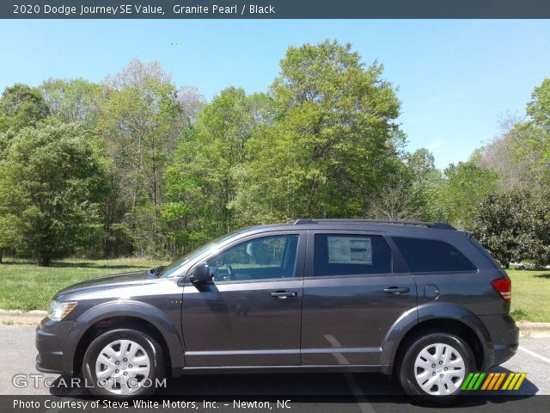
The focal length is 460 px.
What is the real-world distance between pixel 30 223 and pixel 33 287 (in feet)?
58.5

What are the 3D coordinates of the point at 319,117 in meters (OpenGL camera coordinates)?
(3.14, 6.30, -32.56)

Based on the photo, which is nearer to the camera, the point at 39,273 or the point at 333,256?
the point at 333,256

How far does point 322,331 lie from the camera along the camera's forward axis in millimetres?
4598

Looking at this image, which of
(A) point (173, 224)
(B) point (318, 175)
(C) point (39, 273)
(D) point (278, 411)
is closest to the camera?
(D) point (278, 411)

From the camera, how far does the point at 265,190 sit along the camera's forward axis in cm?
3581

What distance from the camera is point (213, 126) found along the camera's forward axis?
42.5 metres

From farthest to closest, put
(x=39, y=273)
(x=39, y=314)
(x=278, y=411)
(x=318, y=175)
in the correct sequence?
(x=318, y=175)
(x=39, y=273)
(x=39, y=314)
(x=278, y=411)

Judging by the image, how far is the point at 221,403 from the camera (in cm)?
462

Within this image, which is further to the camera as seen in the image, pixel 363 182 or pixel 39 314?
pixel 363 182

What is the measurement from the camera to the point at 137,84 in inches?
1738

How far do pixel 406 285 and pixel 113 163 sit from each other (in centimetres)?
4389

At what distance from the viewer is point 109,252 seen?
50.1m

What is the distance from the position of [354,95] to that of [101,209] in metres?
27.6

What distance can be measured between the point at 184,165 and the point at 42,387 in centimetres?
3775

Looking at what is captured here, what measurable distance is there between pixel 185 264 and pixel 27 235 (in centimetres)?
2599

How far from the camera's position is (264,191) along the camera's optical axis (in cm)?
3591

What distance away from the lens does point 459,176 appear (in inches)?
1895

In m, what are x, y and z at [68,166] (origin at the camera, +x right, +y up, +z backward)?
(-12.58, 2.43, -27.97)

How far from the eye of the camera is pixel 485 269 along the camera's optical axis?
489 centimetres

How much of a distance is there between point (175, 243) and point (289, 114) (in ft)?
62.7

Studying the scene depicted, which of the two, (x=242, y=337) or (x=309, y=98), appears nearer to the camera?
(x=242, y=337)

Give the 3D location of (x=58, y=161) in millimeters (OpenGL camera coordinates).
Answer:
(-12880, 2689, -27391)
